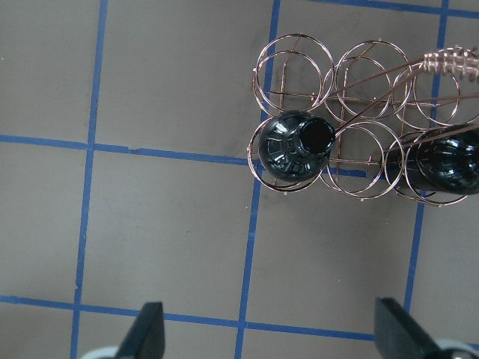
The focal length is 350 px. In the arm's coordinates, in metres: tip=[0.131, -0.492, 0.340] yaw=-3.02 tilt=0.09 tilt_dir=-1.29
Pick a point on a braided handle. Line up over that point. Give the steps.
Braided handle: pixel (449, 64)
Going straight down, the gripper lands at: (254, 219)
Gap right in the picture ≈ 0.097 m
Gap up in the picture ≈ 0.117 m
Picture right, in the arm's axes = (cos(yaw), sin(yaw)) = (cos(-3.02), sin(-3.02)) = (-0.993, -0.121)
Picture up, in the arm's axes = (-sin(yaw), cos(yaw)) = (0.121, -0.993)
Move = gap right × picture right + gap up × picture up = 0.097 × (-0.993, -0.121) + 0.117 × (0.121, -0.993) = (-0.082, -0.128) m
New position = tip + move = (0.131, -0.492) + (-0.082, -0.128) = (0.049, -0.620) m
Length of the move = √((-0.082)² + (-0.128)²) = 0.152 m
Already lined up (within 0.02 m)? 0.152 ≥ 0.02, so no
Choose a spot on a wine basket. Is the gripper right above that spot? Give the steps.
Wine basket: pixel (334, 83)
Going straight down, the gripper lands at: (254, 219)
Gap right in the picture ≈ 0.107 m
Gap up in the picture ≈ 0.182 m
Picture right, in the arm's axes = (cos(yaw), sin(yaw)) = (cos(-3.02), sin(-3.02)) = (-0.993, -0.121)
Picture up, in the arm's axes = (-sin(yaw), cos(yaw)) = (0.121, -0.993)
Move = gap right × picture right + gap up × picture up = 0.107 × (-0.993, -0.121) + 0.182 × (0.121, -0.993) = (-0.084, -0.194) m
New position = tip + move = (0.131, -0.492) + (-0.084, -0.194) = (0.047, -0.686) m
Length of the move = √((-0.084)² + (-0.194)²) = 0.211 m
Lined up (within 0.02 m)? 0.211 ≥ 0.02, so no
